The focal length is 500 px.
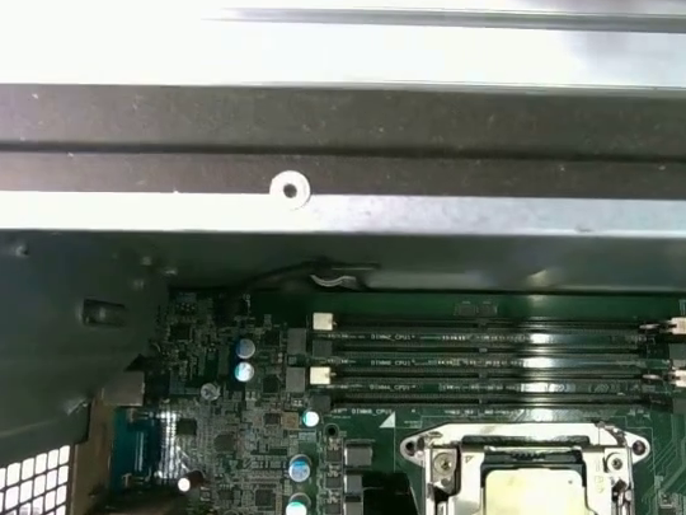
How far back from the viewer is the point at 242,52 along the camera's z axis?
0.809 feet

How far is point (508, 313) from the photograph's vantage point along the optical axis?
0.20 metres

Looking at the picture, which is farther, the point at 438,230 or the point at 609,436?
the point at 609,436

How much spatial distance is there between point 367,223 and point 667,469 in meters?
0.21

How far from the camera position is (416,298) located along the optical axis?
0.21 meters

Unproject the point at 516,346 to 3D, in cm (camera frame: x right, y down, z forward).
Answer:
(7.2, 3.7, 20.3)

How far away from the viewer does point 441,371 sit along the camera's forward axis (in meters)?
0.20

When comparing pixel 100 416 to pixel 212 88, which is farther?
pixel 100 416

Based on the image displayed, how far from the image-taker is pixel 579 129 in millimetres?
63

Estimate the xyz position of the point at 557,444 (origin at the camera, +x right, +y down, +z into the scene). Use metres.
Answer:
(0.086, 0.075, 0.195)

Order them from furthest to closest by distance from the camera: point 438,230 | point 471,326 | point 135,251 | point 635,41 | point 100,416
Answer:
point 635,41 → point 471,326 → point 100,416 → point 135,251 → point 438,230

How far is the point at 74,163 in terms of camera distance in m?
0.06

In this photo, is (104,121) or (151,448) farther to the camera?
(151,448)

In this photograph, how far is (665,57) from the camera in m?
0.25

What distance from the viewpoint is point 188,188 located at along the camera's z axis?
6.4 cm

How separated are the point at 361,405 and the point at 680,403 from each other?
12.2 cm

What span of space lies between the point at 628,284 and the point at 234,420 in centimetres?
16.8

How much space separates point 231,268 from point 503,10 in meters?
0.19

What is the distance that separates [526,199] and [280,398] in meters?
0.16

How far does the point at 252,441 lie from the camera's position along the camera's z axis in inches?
7.85

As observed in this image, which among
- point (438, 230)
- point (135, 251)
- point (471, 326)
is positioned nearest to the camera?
point (438, 230)

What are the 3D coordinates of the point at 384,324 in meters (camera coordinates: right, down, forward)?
(0.017, 0.028, 0.205)
